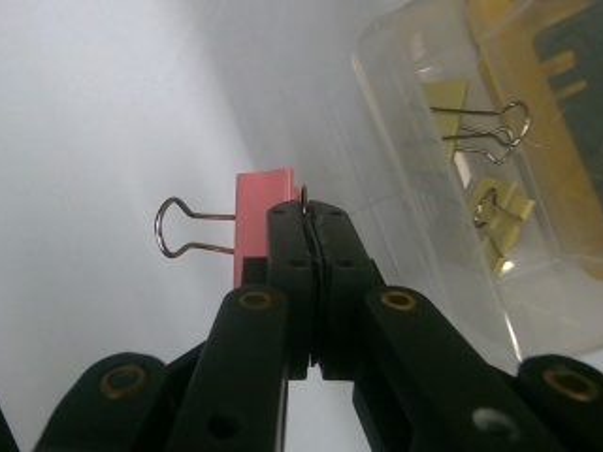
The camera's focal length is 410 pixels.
Operator: Quick one: depth of the surface at x=157, y=132? Roughly is fine. Reply in plain English.
Robot: About 0.22 metres from the camera.
Operator: Estimate the distance that separates the surface at x=392, y=330 and the surface at x=157, y=132. Roughly is fine. Reply in plain English.
Robot: They're about 0.19 metres apart.
Operator: Guess how far the surface at x=300, y=49 is from the lens. Roughly is fine. Reply in plain English.
Robot: Its depth is about 0.22 metres.
Operator: depth of the surface at x=392, y=330
Roughly is fine. Reply in plain English.
Robot: The camera is 0.07 metres from the surface at x=392, y=330.
Operator: What is the distance between the camera and the surface at x=530, y=260? Roughly is fine. Reply in plain English.
Robot: It's 0.24 metres away.
Operator: What distance separates the surface at x=49, y=83 from the camera? Roughly is fine. Reply in plain English.
Robot: The surface at x=49, y=83 sits about 0.21 metres away.
Operator: What is the distance between the camera and the surface at x=370, y=187? Roughly is fine. Reply in plain English.
Robot: Estimated at 0.23 metres.
Operator: For the log: distance between the surface at x=530, y=260 and the surface at x=370, y=187? Roughly is fine. Reply in plain English.
Robot: I'd say 0.10 metres.
